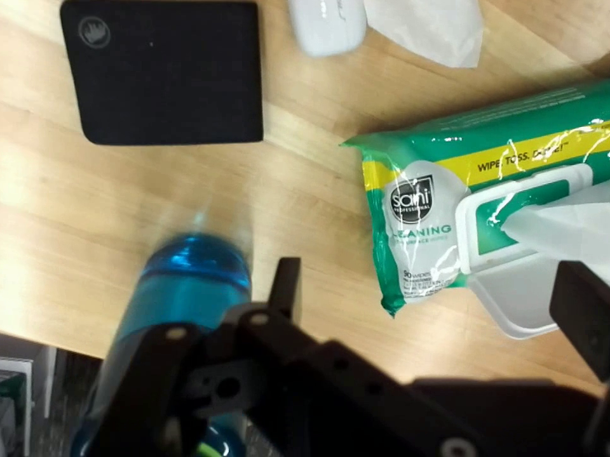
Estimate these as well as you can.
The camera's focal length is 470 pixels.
Q1. Can you measure pixel 164,78 to pixel 110,180?
Options: 47 millimeters | 23 millimeters | 96 millimeters
A1. 96 millimeters

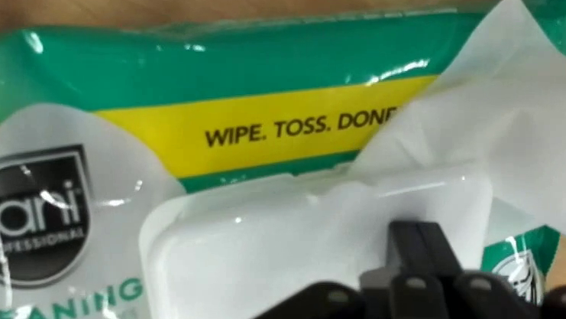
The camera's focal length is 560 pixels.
Q2. Can you measure pixel 289,177 to pixel 172,298?
Options: 104 millimeters | 48 millimeters
A2. 48 millimeters

